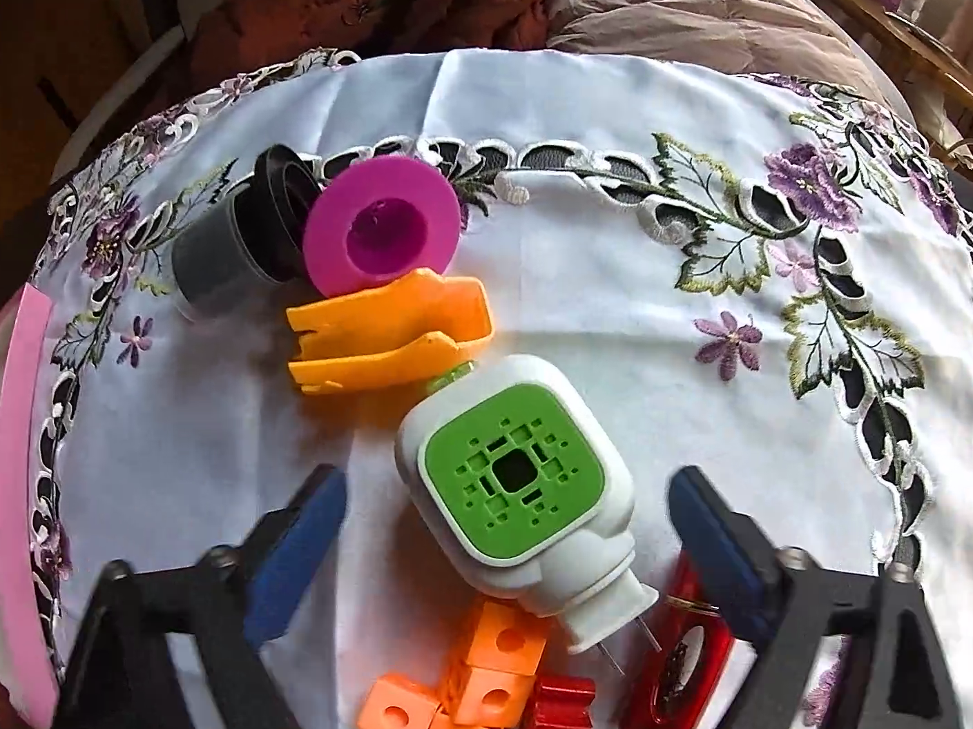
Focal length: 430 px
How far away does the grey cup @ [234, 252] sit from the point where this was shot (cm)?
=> 12.2 centimeters
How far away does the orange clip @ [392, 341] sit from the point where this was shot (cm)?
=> 12.6 centimeters
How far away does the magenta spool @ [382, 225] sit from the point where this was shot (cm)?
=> 14.0 centimeters
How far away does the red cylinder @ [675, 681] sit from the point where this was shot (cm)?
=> 8.4 centimeters
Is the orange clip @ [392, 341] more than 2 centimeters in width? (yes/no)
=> yes
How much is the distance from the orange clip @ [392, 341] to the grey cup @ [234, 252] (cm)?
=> 6.7 centimeters
